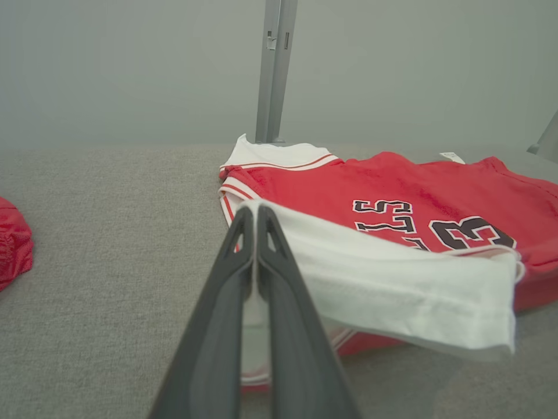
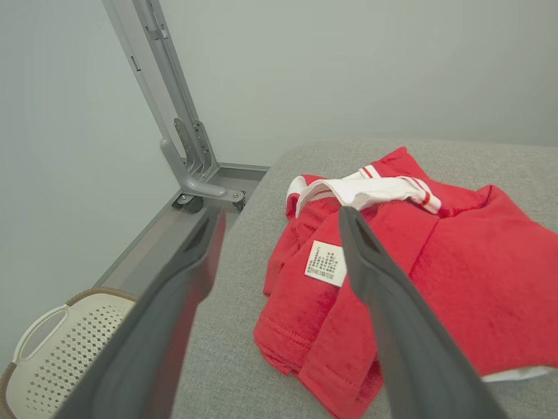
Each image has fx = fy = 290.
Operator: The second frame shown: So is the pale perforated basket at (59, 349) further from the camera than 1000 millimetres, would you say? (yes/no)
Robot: No
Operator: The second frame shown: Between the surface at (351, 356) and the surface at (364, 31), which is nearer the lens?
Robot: I'd say the surface at (351, 356).
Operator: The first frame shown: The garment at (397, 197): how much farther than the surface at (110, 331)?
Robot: The gap is 162 millimetres.
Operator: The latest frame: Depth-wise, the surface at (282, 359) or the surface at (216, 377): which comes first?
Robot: The surface at (282, 359) sits closer.
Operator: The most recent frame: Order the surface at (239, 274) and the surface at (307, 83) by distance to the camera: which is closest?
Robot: The surface at (239, 274) is closer.
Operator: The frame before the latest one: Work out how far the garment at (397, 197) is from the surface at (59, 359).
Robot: The distance is about 336 millimetres.
